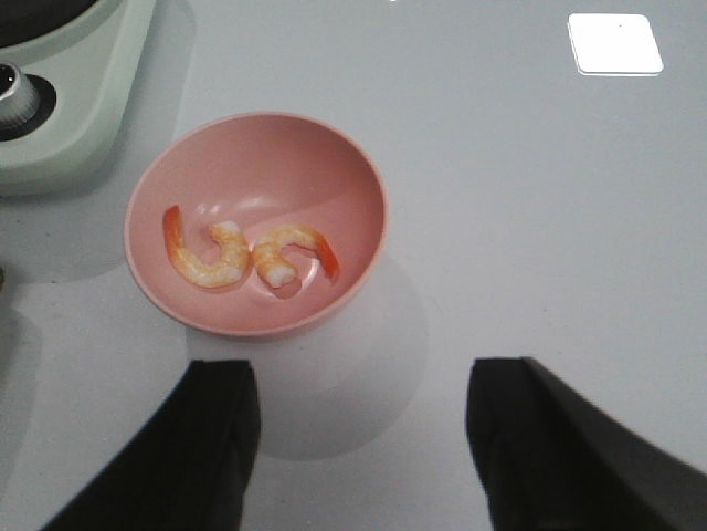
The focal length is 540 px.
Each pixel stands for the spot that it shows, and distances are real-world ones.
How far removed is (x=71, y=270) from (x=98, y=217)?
3.9 cm

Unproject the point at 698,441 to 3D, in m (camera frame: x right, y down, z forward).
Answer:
(0.177, 0.096, 0.279)

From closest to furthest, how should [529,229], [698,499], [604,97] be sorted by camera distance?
[698,499]
[529,229]
[604,97]

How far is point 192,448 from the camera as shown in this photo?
0.085 m

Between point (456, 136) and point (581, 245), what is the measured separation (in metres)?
0.110

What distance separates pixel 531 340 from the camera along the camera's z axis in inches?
12.08

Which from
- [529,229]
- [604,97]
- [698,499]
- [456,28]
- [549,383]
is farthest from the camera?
[456,28]

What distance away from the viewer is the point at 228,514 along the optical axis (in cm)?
8.8

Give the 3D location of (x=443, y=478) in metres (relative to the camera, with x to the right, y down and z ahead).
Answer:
(0.047, 0.112, 0.273)

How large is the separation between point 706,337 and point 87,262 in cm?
36.3

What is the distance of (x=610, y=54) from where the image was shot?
16.32 inches

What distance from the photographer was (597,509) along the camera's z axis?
2.96 inches

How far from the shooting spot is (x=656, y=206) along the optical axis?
0.348 m

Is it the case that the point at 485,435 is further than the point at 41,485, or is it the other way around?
the point at 41,485

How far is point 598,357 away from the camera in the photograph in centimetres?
30.1

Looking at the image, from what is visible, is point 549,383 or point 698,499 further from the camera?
point 549,383

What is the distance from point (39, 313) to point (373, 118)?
247 millimetres

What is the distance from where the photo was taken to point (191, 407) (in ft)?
0.309

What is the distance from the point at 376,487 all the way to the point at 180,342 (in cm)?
13.3

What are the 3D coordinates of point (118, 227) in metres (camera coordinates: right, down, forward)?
(-0.147, -0.016, 0.347)

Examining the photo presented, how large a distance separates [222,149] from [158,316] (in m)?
0.104

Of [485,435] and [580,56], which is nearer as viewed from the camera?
[485,435]

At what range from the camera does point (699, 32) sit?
1.395 ft
